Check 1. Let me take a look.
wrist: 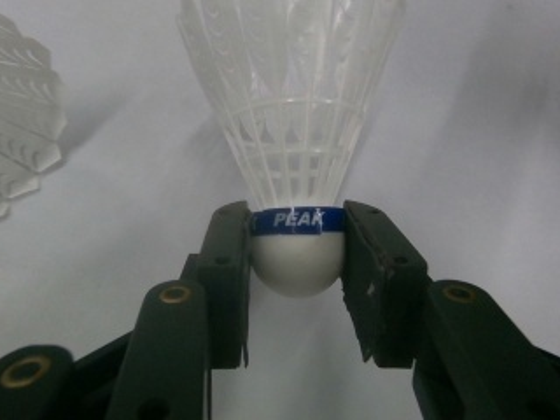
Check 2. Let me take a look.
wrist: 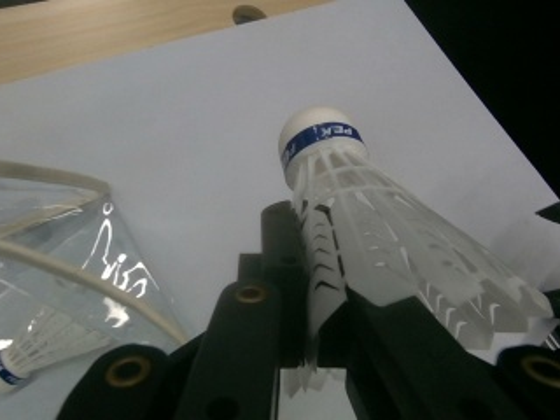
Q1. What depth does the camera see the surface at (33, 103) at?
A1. about 327 millimeters

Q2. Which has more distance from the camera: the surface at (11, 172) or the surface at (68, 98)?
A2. the surface at (68, 98)

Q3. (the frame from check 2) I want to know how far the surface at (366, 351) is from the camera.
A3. about 67 millimeters

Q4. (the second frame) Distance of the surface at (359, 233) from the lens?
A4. about 86 millimeters

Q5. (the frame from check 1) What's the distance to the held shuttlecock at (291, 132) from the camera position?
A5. about 88 millimeters

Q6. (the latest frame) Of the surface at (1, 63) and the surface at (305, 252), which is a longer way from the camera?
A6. the surface at (1, 63)

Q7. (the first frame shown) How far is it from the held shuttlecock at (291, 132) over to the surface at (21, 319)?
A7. about 93 millimeters

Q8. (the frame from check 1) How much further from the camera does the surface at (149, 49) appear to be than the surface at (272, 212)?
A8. about 63 millimeters

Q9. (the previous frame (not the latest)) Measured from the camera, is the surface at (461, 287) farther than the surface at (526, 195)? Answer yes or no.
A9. no

